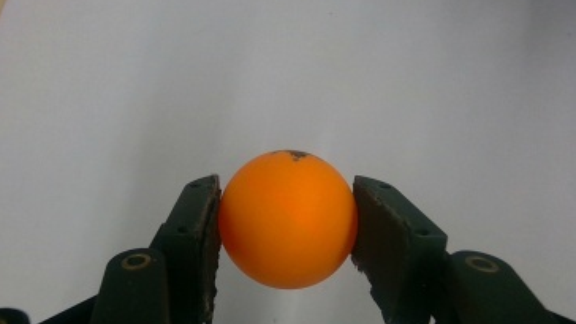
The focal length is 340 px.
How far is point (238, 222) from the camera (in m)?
0.082
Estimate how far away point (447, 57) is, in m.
0.205
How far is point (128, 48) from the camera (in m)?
0.242
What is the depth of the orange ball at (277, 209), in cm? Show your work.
Actual size ≈ 3.4 cm
Edges: (238, 170), (336, 267)
Apparent size = sqrt((336 - 238)^2 + (267 - 170)^2) = 138 px
Distance = focal length * actual size / apparent size = 340 * 3.4 / 138 = 8.4 cm
